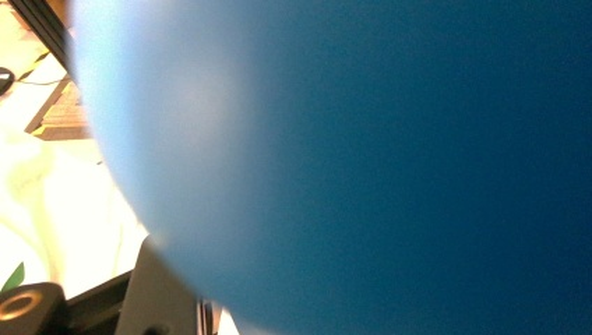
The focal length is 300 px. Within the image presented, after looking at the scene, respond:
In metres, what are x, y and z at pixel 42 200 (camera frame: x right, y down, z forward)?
(-0.280, 0.037, 0.333)

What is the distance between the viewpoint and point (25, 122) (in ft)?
3.745

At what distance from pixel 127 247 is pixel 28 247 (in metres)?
0.086

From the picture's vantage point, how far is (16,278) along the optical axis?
0.859ft

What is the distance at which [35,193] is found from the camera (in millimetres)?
336

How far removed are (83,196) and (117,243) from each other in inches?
3.05

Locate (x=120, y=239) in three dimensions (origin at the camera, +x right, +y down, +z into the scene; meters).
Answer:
(-0.201, 0.083, 0.346)

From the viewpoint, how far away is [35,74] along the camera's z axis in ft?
4.394

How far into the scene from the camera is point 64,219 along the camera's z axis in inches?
12.86

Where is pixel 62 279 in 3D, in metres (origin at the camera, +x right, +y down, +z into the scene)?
(-0.220, 0.106, 0.283)

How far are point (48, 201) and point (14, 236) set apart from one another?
0.051 metres

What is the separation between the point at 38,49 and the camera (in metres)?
1.470

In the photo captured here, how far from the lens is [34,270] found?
0.275m

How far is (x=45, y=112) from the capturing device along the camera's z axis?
1.184 metres

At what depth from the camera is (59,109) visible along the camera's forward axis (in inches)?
47.10

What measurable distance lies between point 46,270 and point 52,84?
137.9cm
